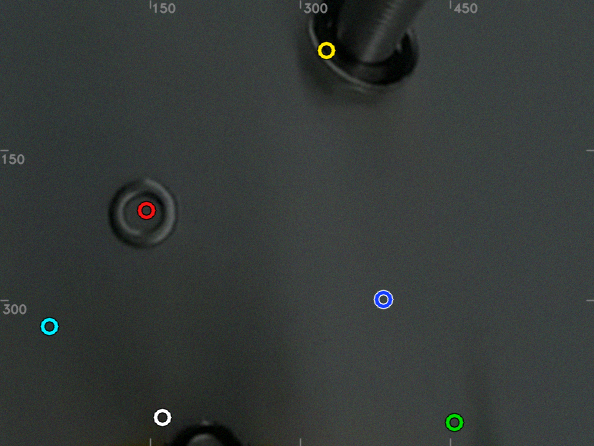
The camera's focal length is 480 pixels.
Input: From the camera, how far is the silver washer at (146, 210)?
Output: About 0.132 m.
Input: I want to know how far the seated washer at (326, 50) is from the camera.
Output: About 0.138 m.
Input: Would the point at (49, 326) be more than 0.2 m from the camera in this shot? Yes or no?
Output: No.
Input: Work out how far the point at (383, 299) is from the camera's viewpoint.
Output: About 0.140 m.
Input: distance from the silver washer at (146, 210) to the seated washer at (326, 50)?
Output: About 0.071 m.
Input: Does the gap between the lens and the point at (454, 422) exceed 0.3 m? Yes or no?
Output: No.
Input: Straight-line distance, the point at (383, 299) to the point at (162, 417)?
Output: About 0.071 m.
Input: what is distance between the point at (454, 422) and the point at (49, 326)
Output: About 0.124 m.
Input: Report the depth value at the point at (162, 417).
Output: About 0.119 m.
